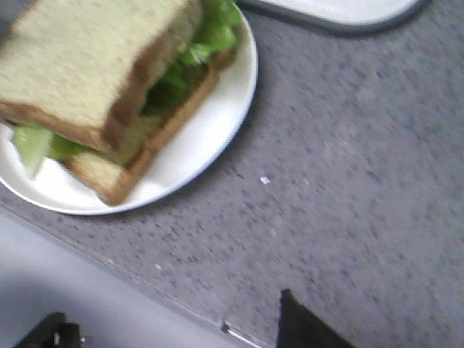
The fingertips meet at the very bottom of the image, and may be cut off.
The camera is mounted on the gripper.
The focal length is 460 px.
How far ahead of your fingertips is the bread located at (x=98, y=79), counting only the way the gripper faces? 5.6 inches
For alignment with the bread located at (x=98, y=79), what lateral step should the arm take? 1.5 inches to the left
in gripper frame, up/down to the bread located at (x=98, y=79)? 2.1 inches up
